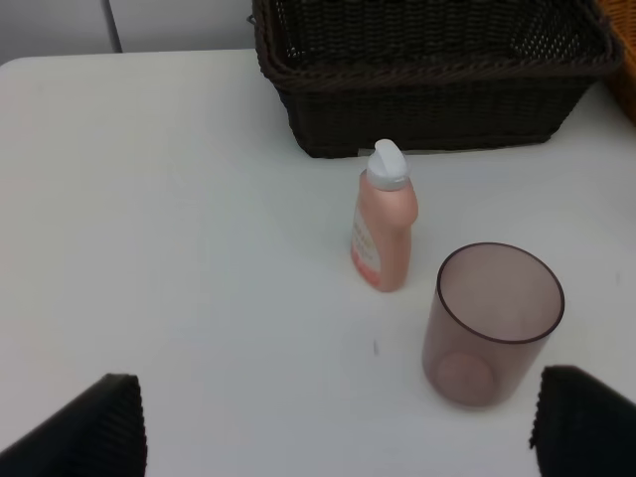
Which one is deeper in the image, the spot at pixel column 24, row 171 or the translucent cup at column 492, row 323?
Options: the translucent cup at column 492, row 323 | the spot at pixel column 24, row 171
the spot at pixel column 24, row 171
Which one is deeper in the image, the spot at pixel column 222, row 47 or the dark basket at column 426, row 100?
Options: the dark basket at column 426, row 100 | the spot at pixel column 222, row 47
the spot at pixel column 222, row 47
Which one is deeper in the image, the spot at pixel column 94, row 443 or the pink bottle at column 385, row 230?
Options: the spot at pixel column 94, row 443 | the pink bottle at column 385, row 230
the pink bottle at column 385, row 230
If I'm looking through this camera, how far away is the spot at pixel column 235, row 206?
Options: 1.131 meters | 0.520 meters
0.520 meters
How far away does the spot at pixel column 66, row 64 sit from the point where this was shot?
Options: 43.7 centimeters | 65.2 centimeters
65.2 centimeters
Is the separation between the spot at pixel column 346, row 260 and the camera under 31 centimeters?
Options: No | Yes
No
